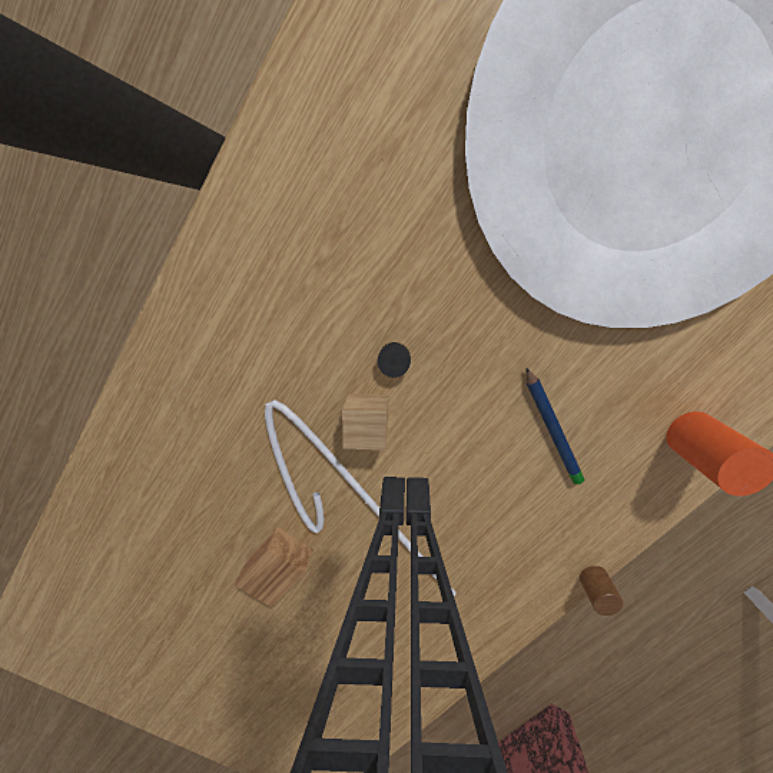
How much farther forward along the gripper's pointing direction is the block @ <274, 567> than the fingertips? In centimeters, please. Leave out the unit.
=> 12.9
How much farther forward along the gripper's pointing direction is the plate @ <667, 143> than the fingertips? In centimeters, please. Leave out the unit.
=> 16.5
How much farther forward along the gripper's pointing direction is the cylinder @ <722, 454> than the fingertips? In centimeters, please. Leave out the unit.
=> 10.6
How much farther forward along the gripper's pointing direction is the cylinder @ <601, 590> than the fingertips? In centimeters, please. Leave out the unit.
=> 12.8
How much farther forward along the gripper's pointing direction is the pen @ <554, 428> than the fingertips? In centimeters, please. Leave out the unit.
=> 15.2
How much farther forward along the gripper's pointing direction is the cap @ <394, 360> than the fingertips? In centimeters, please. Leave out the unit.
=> 15.2
